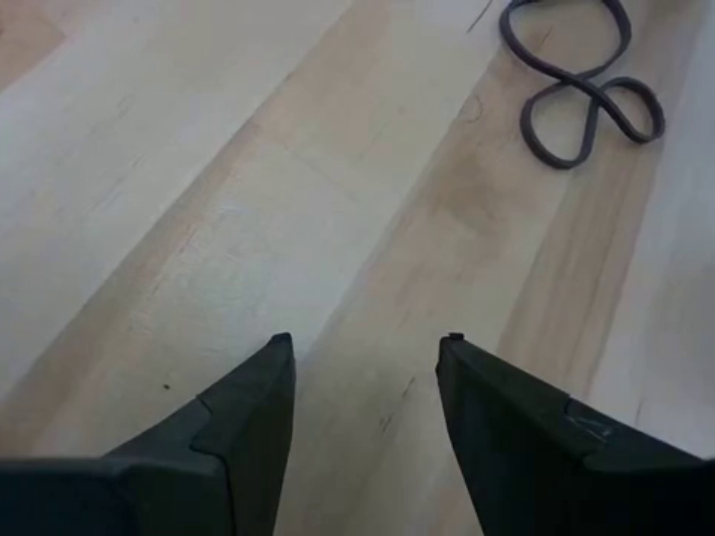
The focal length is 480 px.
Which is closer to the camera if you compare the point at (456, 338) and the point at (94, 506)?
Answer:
Going with the point at (94, 506).
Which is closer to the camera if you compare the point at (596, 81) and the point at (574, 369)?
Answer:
Going with the point at (574, 369).
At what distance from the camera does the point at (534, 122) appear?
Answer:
Close to 16.4 cm.
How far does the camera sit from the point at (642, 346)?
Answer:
Around 15.8 cm.
